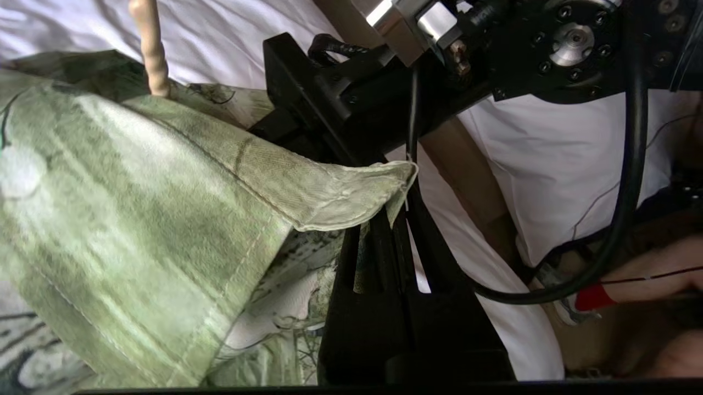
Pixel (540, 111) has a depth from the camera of 92.4cm.
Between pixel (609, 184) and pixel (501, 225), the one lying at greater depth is pixel (501, 225).
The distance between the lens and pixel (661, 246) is 110.9cm.
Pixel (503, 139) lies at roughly 104.2cm from the camera.
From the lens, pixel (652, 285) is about 108.9cm away.
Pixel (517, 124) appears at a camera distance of 98.7cm.
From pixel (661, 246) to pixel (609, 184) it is 44.7cm.
